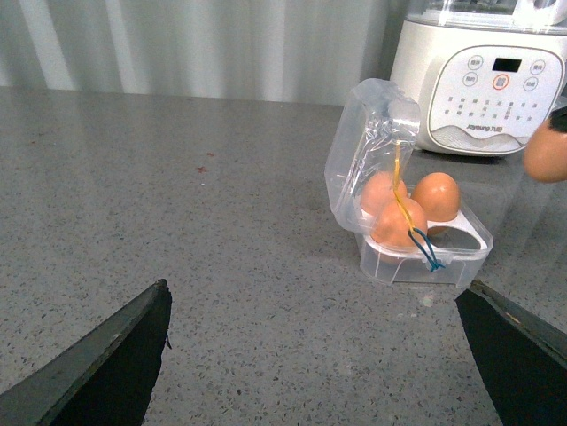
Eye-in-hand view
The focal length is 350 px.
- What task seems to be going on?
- Moving eggs to or from a container
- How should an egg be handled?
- Grip it gently around its sides so the shell doesn't crack.
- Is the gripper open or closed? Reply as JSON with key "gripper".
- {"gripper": "open"}
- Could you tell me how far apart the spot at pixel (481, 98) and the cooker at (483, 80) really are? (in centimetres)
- 2.3 cm.
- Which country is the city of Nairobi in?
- Kenya
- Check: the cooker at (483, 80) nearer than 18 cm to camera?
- No.
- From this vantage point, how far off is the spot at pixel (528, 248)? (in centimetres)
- 32.9 cm.
